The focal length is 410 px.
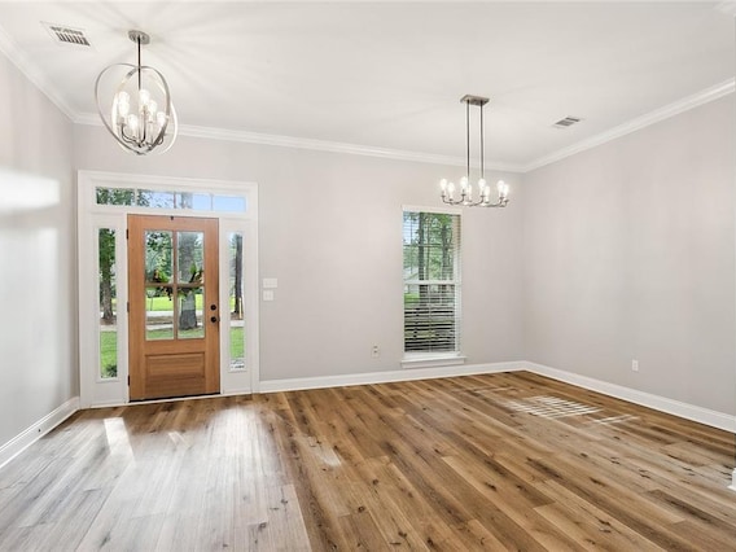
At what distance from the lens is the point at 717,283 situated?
12.0ft

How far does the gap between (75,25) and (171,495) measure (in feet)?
10.5

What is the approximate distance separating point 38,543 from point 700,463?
4.15 meters

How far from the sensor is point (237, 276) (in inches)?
195

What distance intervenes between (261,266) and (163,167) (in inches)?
59.9

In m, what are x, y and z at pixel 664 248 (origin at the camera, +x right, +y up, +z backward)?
(3.06, 0.29, -4.12)

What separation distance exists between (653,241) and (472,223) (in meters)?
2.31

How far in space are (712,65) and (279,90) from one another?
3642 mm

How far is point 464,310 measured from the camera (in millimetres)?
5860

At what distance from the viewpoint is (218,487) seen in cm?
266

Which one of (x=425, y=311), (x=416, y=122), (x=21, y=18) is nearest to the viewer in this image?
(x=21, y=18)

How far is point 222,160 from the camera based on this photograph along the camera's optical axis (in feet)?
16.0

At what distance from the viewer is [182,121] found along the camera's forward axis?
4549mm

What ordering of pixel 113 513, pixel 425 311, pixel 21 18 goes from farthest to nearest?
pixel 425 311 → pixel 21 18 → pixel 113 513

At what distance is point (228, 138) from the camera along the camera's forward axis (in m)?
4.90

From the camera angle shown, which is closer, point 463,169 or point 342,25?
point 342,25

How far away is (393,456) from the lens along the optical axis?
3.09 m

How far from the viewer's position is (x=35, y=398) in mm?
3529

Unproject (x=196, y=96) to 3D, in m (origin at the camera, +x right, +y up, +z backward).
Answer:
(-1.62, 1.70, -3.94)

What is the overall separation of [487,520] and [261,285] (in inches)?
141

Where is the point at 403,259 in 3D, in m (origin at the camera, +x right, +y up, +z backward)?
(0.50, 0.22, -5.62)

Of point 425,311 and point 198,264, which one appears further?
point 425,311

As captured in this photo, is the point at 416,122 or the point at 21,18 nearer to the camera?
the point at 21,18
